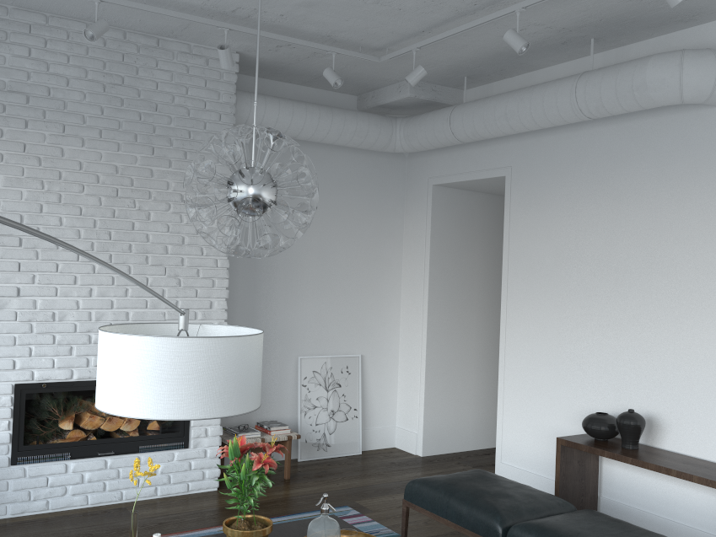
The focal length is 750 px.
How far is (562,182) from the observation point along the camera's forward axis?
17.8ft

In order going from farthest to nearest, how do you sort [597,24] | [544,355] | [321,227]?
[321,227] → [544,355] → [597,24]

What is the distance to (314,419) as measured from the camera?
6.50 metres

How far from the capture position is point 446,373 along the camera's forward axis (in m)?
6.86

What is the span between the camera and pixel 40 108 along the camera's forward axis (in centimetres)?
480

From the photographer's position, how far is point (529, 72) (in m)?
5.73

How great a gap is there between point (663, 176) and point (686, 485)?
1.90 meters

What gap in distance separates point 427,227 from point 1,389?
3.70m

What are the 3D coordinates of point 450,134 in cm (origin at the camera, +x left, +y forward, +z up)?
(-73, 588, 106)

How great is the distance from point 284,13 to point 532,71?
2094 mm

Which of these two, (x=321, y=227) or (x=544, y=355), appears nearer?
(x=544, y=355)

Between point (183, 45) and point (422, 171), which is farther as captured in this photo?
point (422, 171)

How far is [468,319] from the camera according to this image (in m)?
6.98

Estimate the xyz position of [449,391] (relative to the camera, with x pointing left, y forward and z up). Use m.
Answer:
(-0.84, 6.87, -1.13)

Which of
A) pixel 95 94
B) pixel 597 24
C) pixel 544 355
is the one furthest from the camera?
pixel 544 355

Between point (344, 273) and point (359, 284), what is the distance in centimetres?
19

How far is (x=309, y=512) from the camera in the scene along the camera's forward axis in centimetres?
505

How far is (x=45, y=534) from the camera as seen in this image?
4.48m

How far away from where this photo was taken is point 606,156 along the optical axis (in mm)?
5087

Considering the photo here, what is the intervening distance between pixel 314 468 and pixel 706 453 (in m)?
3.05

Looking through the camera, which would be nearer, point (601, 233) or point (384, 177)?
point (601, 233)

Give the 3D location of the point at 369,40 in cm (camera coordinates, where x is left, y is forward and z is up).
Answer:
(-8, 509, 156)

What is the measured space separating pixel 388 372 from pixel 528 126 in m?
2.79
